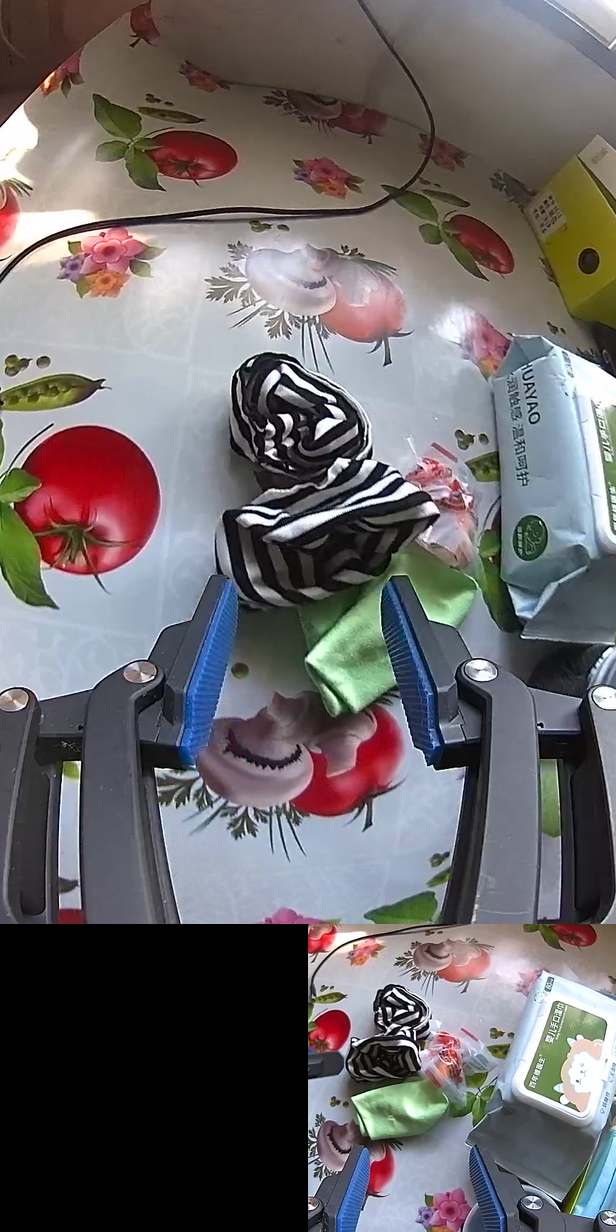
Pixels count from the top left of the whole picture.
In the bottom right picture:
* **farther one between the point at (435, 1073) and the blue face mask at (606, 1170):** The point at (435, 1073).
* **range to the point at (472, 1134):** 8 in.
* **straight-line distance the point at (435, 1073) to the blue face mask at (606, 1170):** 6 in.
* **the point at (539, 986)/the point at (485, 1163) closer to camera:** The point at (485, 1163).
